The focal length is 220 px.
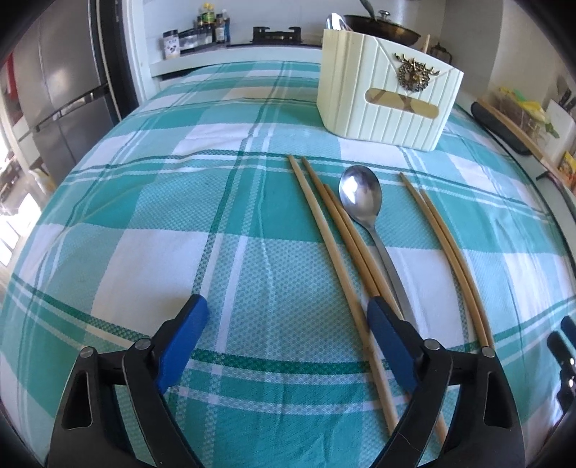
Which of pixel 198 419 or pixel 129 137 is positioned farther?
pixel 129 137

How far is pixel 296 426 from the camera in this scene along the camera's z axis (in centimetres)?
7.9

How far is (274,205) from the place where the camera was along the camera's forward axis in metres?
0.161

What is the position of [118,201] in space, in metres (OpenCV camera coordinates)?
(-0.155, -0.034, 0.161)

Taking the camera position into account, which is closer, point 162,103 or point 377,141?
point 377,141

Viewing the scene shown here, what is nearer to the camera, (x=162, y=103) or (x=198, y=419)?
(x=198, y=419)

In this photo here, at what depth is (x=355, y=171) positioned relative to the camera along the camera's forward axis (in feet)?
0.500

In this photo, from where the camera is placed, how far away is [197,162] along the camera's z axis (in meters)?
0.191

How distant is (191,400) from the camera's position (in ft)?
0.271

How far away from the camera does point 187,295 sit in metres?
0.118

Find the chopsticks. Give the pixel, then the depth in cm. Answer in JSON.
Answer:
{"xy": [332, 248], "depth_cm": 13.8}

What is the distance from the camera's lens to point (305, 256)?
137 mm

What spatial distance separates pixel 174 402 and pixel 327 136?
267mm

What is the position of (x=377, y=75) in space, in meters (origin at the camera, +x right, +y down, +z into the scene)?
(0.089, -0.160, 0.162)

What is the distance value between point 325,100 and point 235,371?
0.274 m

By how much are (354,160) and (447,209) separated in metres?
0.105

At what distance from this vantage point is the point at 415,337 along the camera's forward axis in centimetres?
7.2

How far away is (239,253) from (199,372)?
75 mm
